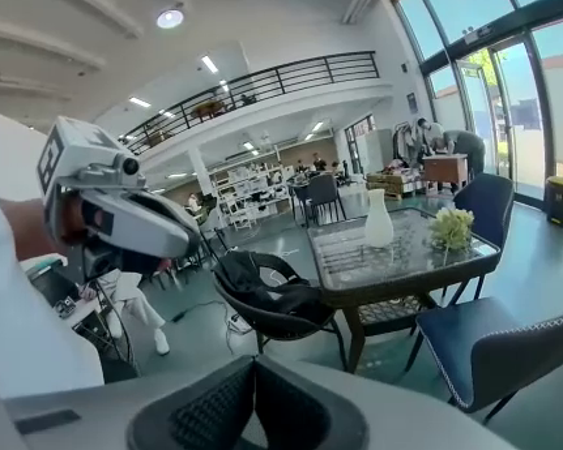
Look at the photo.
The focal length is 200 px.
Q: distance between point 376,119 and point 380,146?
Options: 0.2 m | 0.1 m | 0.4 m | 0.9 m
-> 0.9 m
What's the depth of point 376,119 in this frame?
Options: 5.3 m | 11.7 m
-> 5.3 m
Please compare point 380,146 and point 427,161 and say which is nearer to the camera.
Options: point 380,146 | point 427,161
-> point 427,161
Estimate how far point 133,334 lies from point 280,326 in the physical scene.
Options: 1.0 m | 3.7 m | 7.0 m | 2.0 m
-> 2.0 m
How far off is point 226,348 from whoever took this picture?
Options: 1.2 m | 0.8 m
-> 1.2 m
What's the depth to point 171,360?
Options: 0.6 m | 1.2 m | 0.3 m | 0.1 m
-> 1.2 m
